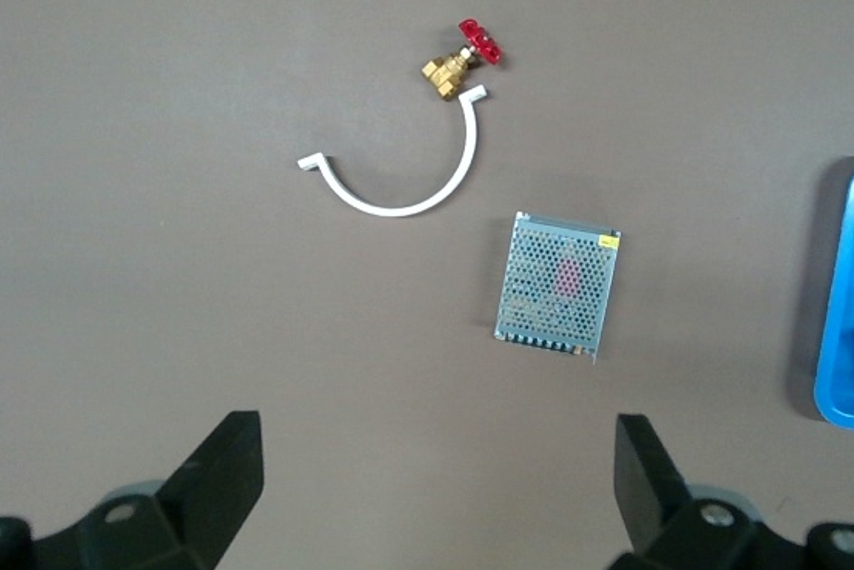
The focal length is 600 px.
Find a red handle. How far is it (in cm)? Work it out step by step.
Location: (476, 34)
Edges: (463, 22), (500, 59)
Span in the image = sqrt((500 - 463)^2 + (59 - 22)^2) = 52 px
Real span: about 4.9 cm
Depth = focal length * real span / span in the image = 600 * 4.9 / 52 = 56.5 cm
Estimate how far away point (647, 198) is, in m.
0.60
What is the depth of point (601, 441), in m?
0.61
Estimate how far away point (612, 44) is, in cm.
58.9
